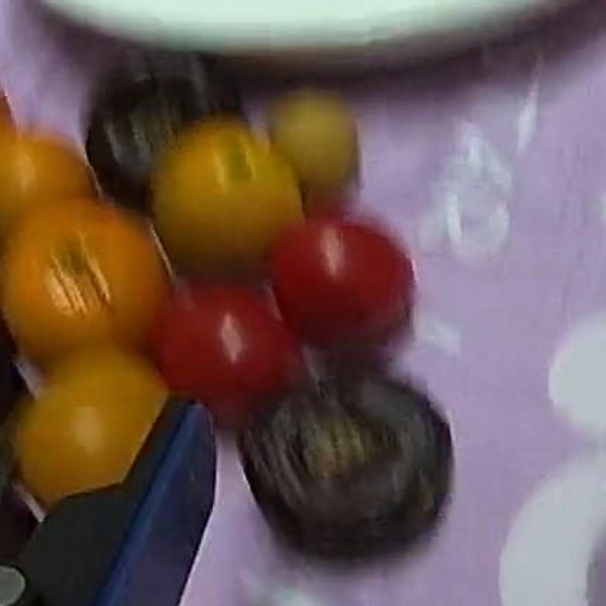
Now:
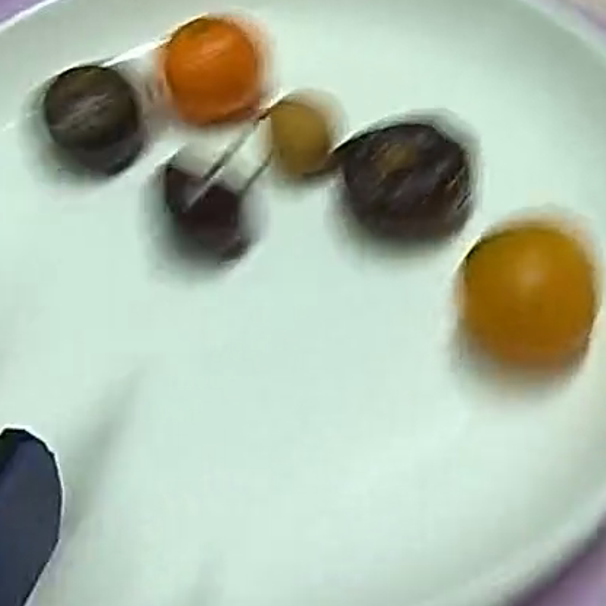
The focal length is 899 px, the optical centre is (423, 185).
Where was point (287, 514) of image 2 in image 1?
[405, 2]
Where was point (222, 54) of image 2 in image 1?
out of view
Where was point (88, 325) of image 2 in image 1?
out of view
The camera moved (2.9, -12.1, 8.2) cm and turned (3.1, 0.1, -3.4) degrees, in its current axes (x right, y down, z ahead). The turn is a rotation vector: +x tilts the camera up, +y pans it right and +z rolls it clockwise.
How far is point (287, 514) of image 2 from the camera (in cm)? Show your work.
Match in image 1: (405, 2)
Lens distortion: too large to triangulate
Depth ≈ 20.1 cm
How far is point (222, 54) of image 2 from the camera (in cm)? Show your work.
Match in image 1: out of view, so can't triangulate
Depth ≈ 28.2 cm
